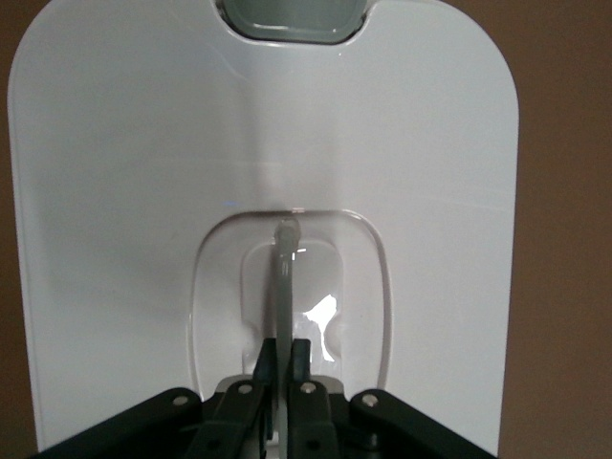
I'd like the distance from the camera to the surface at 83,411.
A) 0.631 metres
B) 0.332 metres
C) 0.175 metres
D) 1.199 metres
C) 0.175 metres
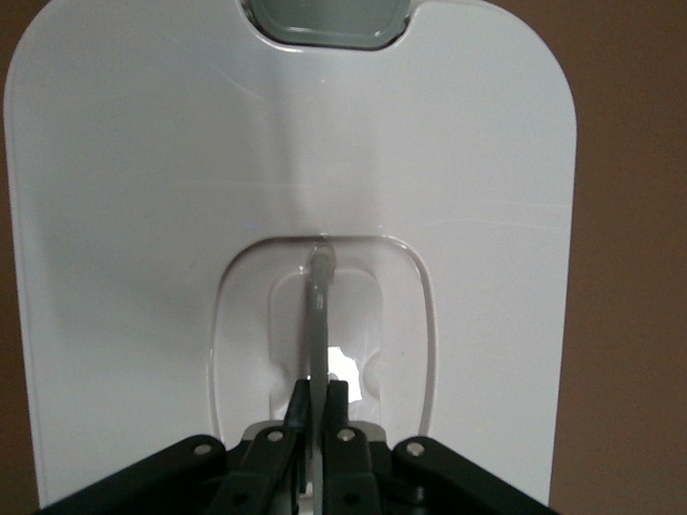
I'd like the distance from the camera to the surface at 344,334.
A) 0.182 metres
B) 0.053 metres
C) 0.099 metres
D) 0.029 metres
A) 0.182 metres
